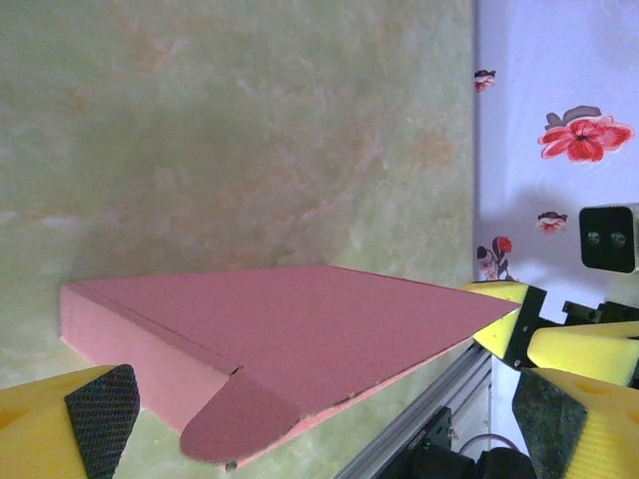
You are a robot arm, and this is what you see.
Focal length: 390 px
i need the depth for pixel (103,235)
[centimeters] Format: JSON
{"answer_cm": 19.9}

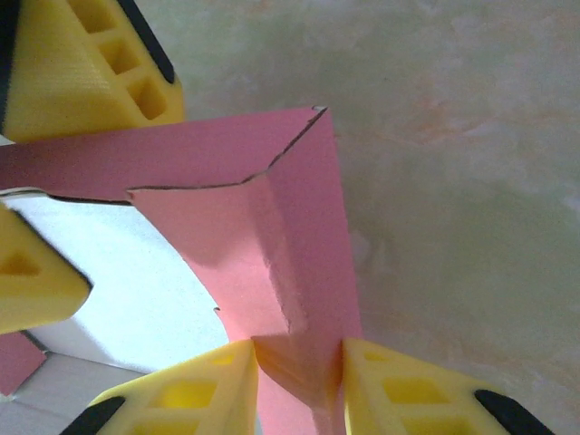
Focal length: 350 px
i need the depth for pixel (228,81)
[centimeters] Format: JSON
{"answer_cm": 22.5}

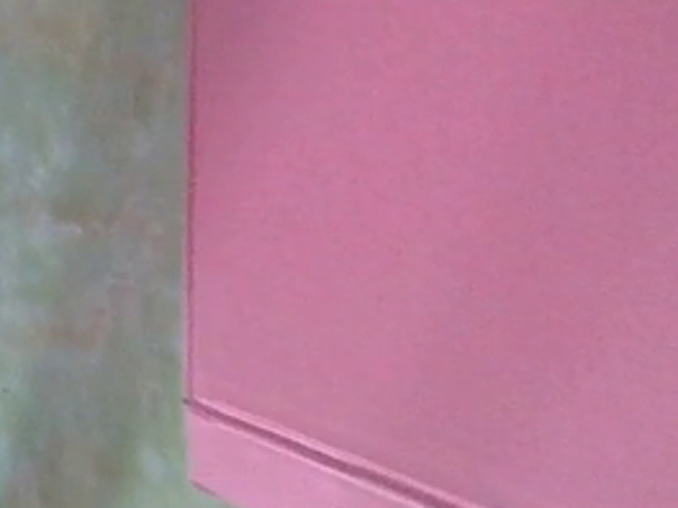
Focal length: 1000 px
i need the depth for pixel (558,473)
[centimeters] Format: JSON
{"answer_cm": 21.2}

